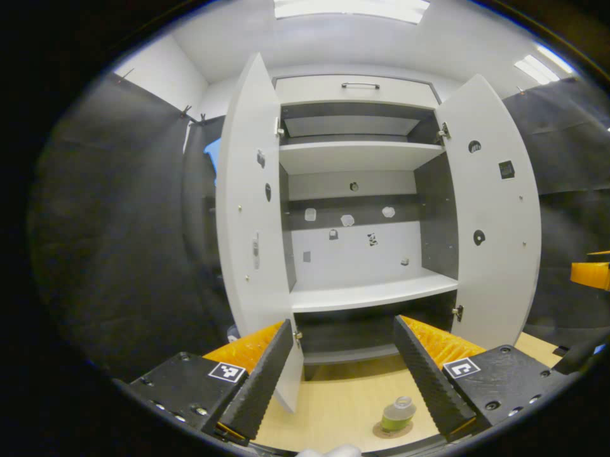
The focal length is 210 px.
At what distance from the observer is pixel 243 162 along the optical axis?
251 millimetres

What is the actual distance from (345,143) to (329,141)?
0.260 m

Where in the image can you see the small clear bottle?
(397, 412)

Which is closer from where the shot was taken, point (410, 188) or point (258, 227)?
point (258, 227)

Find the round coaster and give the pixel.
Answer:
(382, 433)

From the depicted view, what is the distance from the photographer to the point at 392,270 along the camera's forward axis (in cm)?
66.6

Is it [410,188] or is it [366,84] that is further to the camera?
[410,188]

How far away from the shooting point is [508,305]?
0.211 metres

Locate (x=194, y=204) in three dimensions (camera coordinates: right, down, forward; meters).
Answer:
(-0.602, -0.147, 0.971)

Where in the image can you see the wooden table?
(338,397)

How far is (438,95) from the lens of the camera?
39.2cm

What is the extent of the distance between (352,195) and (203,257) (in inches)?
33.37

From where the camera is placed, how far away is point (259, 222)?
30.9 centimetres

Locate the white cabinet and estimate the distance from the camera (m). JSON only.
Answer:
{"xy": [370, 292], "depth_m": 0.493}

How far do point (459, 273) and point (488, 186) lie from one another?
269 mm

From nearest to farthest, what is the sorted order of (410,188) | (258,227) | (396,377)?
(258,227) < (396,377) < (410,188)

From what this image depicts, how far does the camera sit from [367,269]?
67.1 cm

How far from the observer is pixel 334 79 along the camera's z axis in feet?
1.446

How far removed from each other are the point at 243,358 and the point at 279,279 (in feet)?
0.952

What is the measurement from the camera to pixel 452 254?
45.3 cm

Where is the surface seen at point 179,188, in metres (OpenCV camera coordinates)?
(-0.662, -0.233, 0.892)
